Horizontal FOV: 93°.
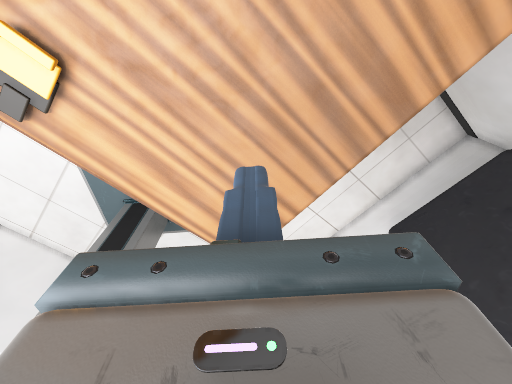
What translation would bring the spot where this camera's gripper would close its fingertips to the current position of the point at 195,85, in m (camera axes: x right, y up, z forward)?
(-0.075, 0.128, 0.148)

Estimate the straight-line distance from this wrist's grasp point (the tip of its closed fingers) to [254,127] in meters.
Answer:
0.195

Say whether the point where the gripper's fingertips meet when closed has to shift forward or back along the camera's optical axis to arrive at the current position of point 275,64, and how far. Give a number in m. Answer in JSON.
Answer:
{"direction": "forward", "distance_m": 0.136}

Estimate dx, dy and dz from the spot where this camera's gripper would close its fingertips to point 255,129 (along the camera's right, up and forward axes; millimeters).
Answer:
(2, 80, 178)

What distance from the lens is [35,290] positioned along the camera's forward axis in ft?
4.368

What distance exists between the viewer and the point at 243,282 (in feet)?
0.212

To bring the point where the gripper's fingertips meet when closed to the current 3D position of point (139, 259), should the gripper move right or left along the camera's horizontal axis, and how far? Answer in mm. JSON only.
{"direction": "left", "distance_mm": 33}

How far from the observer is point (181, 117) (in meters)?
0.332

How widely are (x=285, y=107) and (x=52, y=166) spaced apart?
1410mm

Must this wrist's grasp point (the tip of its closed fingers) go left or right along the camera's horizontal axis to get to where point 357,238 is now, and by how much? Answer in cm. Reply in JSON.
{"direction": "right", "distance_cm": 3.5}

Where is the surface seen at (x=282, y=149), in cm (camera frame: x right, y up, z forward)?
(3.9, 6.3, 35.8)

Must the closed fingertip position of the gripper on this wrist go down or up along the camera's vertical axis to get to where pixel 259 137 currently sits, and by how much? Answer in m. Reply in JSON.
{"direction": "up", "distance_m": 0.070}

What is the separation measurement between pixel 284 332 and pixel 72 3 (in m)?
0.381

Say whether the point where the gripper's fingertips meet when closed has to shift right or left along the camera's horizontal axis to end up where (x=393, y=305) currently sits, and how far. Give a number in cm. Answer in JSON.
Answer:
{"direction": "right", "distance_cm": 3.4}

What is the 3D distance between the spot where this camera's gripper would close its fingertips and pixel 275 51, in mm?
208

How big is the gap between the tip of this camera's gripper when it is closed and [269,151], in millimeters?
204

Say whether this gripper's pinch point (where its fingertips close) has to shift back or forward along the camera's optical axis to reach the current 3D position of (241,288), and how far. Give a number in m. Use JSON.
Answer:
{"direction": "back", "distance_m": 0.100}

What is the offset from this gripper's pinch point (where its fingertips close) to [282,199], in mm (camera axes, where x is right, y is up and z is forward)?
(47, -21, 240)

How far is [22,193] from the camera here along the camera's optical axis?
4.324 ft

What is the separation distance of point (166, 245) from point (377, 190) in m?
1.294
